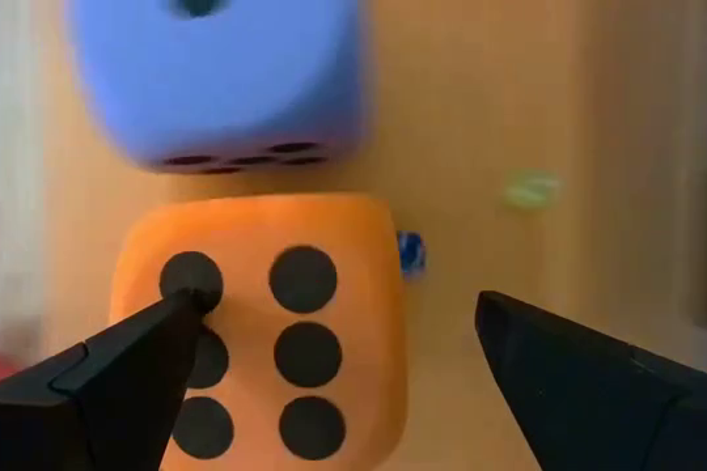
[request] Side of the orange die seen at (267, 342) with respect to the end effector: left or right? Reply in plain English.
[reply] From the hand's current position, the orange die seen at (267, 342) is to the left.
